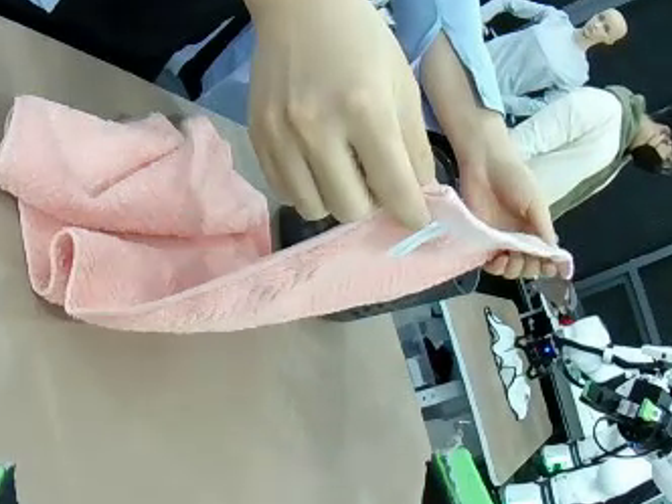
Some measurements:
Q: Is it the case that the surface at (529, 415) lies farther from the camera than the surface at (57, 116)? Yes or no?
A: Yes
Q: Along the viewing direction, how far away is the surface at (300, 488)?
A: 77.5 cm
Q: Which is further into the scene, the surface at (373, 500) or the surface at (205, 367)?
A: The surface at (373, 500)
